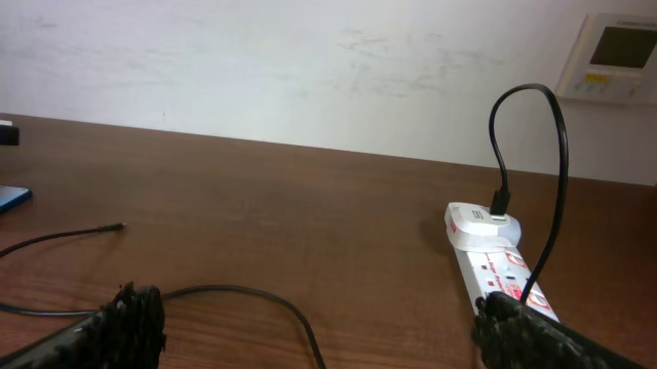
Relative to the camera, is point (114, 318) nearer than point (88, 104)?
yes
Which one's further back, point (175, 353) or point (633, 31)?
point (633, 31)
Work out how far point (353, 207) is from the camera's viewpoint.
approx. 46.2 cm
